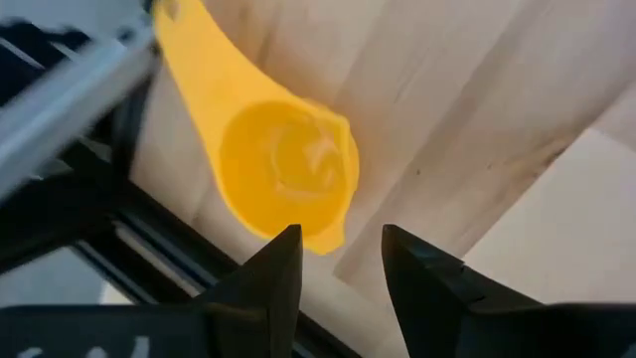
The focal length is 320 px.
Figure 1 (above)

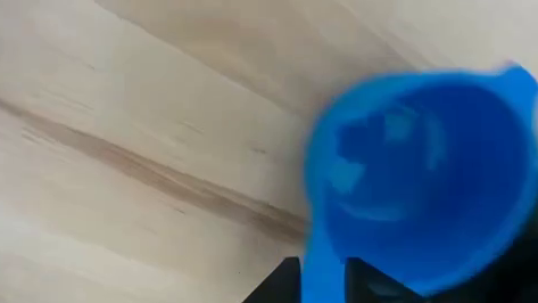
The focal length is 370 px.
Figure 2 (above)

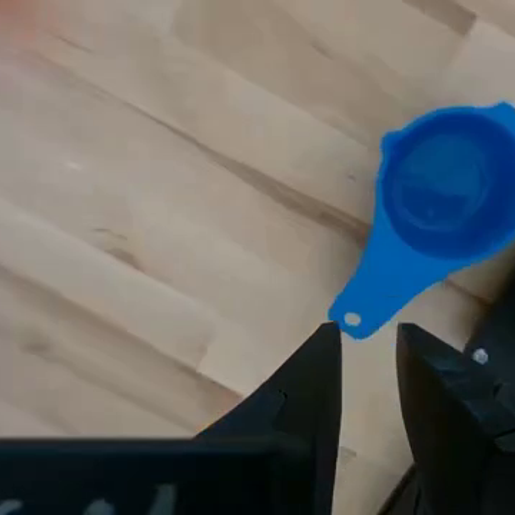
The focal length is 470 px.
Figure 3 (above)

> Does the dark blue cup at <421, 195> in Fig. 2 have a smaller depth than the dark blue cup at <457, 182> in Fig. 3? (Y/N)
Y
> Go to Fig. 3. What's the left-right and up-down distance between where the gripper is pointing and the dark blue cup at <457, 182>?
Right 6.5 cm; up 0.2 cm
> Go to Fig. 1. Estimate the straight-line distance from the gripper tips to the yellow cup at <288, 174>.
5.5 cm
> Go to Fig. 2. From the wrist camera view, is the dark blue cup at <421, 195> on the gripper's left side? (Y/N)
N
